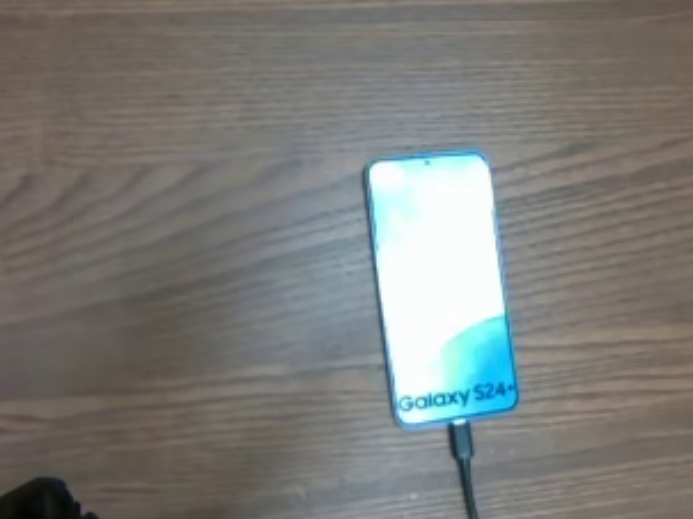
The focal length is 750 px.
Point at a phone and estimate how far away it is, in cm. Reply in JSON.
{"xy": [432, 205], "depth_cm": 44.7}
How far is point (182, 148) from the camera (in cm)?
42.6
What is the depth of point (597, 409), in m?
0.465
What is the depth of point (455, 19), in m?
0.472
